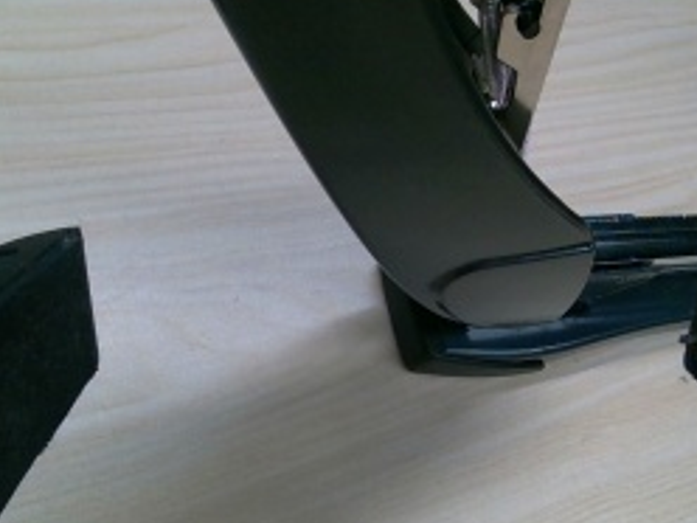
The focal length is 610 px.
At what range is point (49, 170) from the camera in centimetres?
20.0

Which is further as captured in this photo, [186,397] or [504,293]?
[186,397]

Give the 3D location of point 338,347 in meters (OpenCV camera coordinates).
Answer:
(-0.003, 0.028, 0.199)

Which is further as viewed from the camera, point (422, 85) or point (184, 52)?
point (184, 52)

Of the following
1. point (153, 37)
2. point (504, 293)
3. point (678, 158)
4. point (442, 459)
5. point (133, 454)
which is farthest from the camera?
point (678, 158)

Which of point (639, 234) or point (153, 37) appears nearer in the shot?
point (639, 234)

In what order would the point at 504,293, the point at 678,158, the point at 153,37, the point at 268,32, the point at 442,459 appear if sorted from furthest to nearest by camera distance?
1. the point at 678,158
2. the point at 153,37
3. the point at 442,459
4. the point at 504,293
5. the point at 268,32

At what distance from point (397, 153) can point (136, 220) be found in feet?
0.436

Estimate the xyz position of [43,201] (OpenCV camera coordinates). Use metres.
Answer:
(-0.098, -0.019, 0.195)

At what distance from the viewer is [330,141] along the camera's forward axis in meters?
0.088

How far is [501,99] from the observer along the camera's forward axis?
0.104m

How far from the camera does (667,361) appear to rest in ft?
0.763

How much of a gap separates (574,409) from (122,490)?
14.8cm

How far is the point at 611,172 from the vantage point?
0.895 feet

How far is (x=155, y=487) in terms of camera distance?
16.6 centimetres

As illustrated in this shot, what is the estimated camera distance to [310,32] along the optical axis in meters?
0.070

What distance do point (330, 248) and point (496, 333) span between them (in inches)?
2.51

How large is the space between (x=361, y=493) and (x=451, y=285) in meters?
0.078

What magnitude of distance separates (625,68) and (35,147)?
277 mm

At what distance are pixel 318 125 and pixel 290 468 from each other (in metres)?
0.123

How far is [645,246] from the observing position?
0.196 meters

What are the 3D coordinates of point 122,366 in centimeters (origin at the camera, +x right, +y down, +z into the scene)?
(-6.6, 3.1, 17.8)

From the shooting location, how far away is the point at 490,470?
0.194 metres
